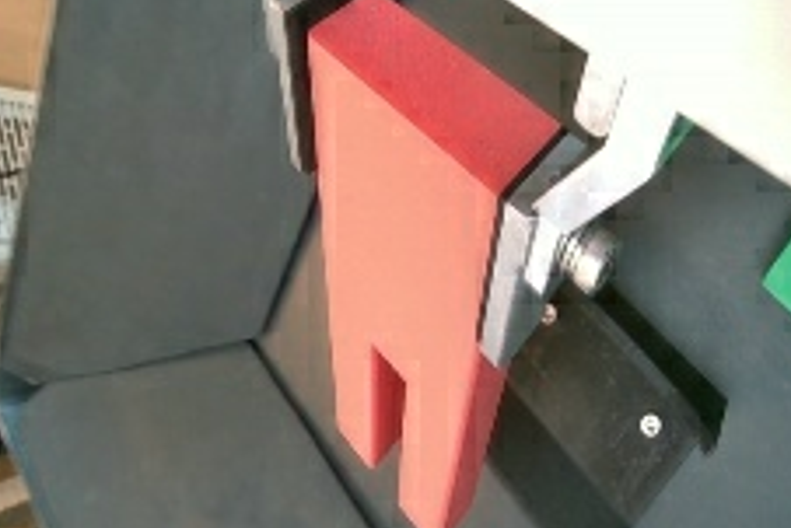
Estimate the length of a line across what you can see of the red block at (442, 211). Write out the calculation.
Real size: about 14.3 cm
Opposite edges: (429, 28), (465, 513)
Size in the image = sqrt((465 - 429)^2 + (513 - 28)^2) = 486 px
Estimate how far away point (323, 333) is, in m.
0.460
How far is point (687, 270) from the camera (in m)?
0.303
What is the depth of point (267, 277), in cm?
47.2
